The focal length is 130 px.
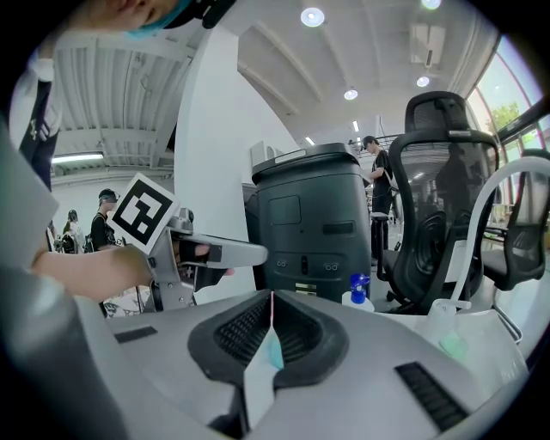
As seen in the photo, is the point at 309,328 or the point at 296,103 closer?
the point at 309,328

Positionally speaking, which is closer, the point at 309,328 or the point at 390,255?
the point at 309,328

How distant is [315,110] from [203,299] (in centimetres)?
657.4

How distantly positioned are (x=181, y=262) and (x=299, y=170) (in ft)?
1.704

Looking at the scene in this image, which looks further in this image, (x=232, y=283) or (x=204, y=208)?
(x=232, y=283)

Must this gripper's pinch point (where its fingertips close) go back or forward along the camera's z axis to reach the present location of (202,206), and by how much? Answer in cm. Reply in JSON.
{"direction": "forward", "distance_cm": 30.6}

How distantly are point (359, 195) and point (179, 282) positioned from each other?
58.4 cm

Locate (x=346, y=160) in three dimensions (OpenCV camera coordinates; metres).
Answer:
(0.280, -0.243, 0.440)

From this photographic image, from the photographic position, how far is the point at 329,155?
0.425 meters

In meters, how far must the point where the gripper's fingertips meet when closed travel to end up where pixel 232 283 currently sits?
0.473

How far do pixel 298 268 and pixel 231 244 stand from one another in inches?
18.83

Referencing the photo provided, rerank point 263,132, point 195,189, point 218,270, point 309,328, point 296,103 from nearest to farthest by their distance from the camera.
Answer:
1. point 309,328
2. point 218,270
3. point 195,189
4. point 263,132
5. point 296,103

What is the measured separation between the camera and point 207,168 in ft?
1.387

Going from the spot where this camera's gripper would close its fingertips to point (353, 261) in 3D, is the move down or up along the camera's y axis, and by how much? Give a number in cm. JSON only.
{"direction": "down", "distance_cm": 10.4}

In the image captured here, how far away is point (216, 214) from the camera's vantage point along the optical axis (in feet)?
1.491

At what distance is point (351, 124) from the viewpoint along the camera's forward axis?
165.23 inches

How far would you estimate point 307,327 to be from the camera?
6.2 cm

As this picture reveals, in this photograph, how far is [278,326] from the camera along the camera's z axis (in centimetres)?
8.8

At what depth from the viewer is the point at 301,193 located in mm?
526

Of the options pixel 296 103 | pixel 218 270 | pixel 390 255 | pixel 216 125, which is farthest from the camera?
pixel 296 103

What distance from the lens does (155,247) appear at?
9.7cm

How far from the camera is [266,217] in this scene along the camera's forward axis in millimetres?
629

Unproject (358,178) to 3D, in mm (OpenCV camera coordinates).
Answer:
(339, -178, 457)

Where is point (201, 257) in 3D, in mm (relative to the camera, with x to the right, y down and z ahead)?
(-84, 40, 134)

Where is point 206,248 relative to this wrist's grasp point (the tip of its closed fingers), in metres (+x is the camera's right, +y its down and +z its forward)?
(-0.070, -0.023, 0.027)

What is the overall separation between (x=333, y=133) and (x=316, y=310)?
6.611 m

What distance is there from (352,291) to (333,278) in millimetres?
296
